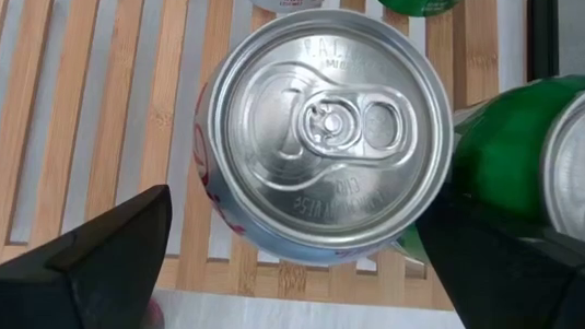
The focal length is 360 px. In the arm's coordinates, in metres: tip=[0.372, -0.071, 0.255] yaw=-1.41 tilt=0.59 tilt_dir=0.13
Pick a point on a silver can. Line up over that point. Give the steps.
Silver can: at (325, 136)
Where the gripper would land: (293, 203)
Offset right in the picture ≈ 0.004 m
Offset up in the picture ≈ 0.014 m
Picture right, in the arm's axes = (cos(yaw), sin(yaw)) = (cos(-1.41), sin(-1.41)) = (0.160, -0.987)
Picture up, in the arm's axes = (-sin(yaw), cos(yaw)) = (0.987, 0.160)
Move = offset right × picture right + offset up × picture up = 0.004 × (0.160, -0.987) + 0.014 × (0.987, 0.160) = (0.014, -0.002) m
Target = tip + move = (0.372, -0.071) + (0.014, -0.002) = (0.386, -0.073) m
Length of the move = √(0.014² + (-0.002)²) = 0.014 m
Lined up to begin with (within 0.02 m)? 0.014 < 0.02, so yes
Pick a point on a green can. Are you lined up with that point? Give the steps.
Green can: at (507, 156)
Where the gripper would land: (293, 203)
Offset right in the picture ≈ 0.054 m
Offset up in the picture ≈ 0.012 m
Picture right, in the arm's axes = (cos(yaw), sin(yaw)) = (cos(-1.41), sin(-1.41)) = (0.160, -0.987)
Picture up, in the arm's axes = (-sin(yaw), cos(yaw)) = (0.987, 0.160)
Move = offset right × picture right + offset up × picture up = 0.054 × (0.160, -0.987) + 0.012 × (0.987, 0.160) = (0.020, -0.051) m
Target = tip + move = (0.372, -0.071) + (0.020, -0.051) = (0.392, -0.122) m
Length of the move = √(0.020² + (-0.051)²) = 0.055 m
Lined up (within 0.02 m)? 0.055 ≥ 0.02, so no
